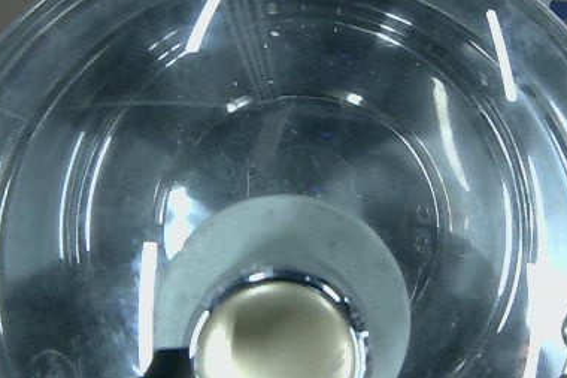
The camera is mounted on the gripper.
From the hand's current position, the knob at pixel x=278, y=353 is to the left.
